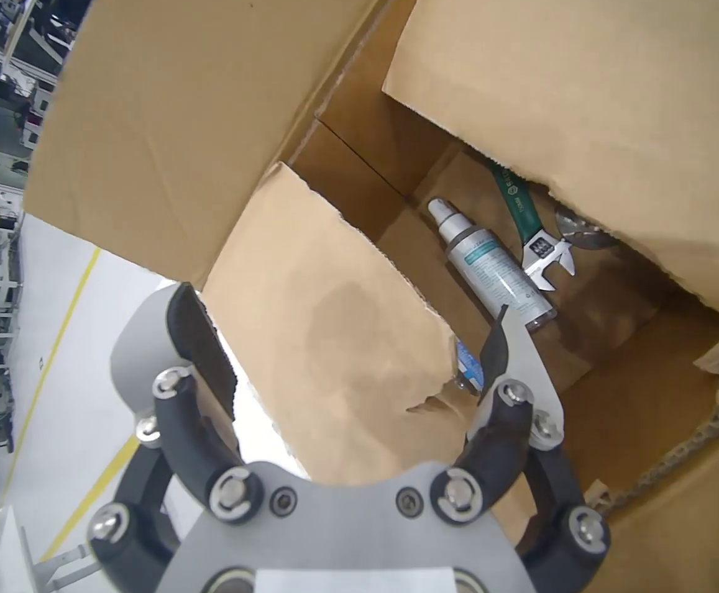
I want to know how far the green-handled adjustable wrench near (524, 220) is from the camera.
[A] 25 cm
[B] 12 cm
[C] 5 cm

[A] 25 cm

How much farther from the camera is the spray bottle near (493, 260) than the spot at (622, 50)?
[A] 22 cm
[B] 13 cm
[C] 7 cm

[B] 13 cm

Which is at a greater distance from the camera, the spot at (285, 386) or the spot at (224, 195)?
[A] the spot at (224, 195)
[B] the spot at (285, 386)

[A] the spot at (224, 195)

